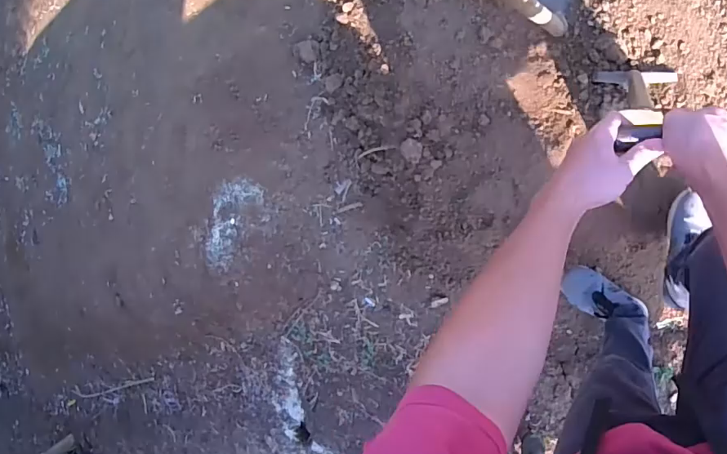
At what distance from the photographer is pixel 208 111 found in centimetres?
138.0

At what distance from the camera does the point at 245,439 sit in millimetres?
1646

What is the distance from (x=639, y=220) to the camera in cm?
106.0

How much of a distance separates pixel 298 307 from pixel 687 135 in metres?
1.27

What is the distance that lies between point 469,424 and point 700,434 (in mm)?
342

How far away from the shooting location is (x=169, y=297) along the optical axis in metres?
1.58

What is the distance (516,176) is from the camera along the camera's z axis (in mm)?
1131

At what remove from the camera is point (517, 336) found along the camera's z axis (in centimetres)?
35.5

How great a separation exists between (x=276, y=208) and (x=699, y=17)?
1.21 meters

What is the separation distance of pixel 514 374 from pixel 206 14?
1.36 metres

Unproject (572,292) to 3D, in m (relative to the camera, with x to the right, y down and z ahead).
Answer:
(0.526, 0.163, 1.184)

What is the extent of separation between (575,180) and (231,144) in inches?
45.31

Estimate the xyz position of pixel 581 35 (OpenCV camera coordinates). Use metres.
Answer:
(0.458, -0.455, 1.016)

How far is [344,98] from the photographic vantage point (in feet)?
4.46

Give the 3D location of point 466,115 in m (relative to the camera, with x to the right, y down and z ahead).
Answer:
(0.229, -0.263, 1.153)

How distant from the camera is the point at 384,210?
1356 mm

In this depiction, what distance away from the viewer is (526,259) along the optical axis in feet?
1.29
